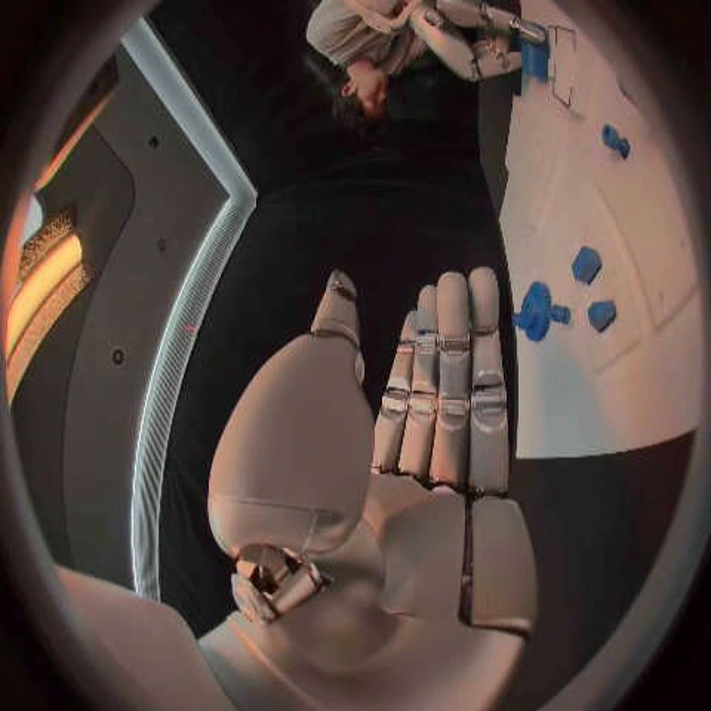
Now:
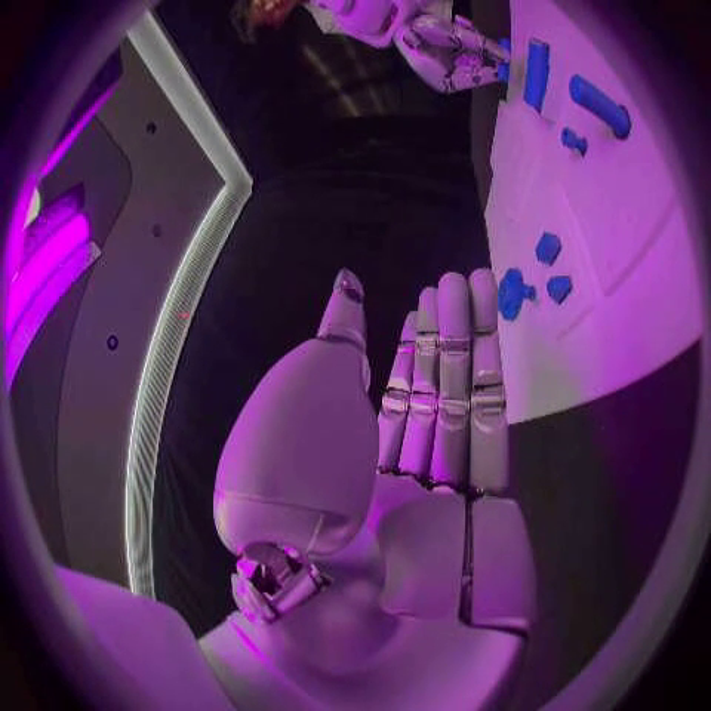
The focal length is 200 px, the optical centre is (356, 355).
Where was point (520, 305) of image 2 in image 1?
[548, 326]
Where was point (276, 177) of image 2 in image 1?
[280, 188]
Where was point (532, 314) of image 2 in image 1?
[564, 340]
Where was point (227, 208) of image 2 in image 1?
[231, 221]
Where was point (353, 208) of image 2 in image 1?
[358, 217]
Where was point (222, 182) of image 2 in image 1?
[226, 196]
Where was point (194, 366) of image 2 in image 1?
[200, 381]
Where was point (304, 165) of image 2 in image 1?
[308, 175]
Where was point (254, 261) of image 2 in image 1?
[259, 274]
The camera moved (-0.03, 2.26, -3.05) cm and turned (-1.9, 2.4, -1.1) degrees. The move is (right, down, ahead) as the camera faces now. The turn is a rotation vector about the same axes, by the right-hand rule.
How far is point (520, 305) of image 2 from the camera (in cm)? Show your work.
Match in image 1: (548, 326)
Lens distortion: too large to triangulate
Depth by eye ≈ 19.4 cm
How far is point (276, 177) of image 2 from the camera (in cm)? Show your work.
Match in image 1: (280, 188)
Lens distortion: too large to triangulate
Depth by eye ≈ 145.0 cm
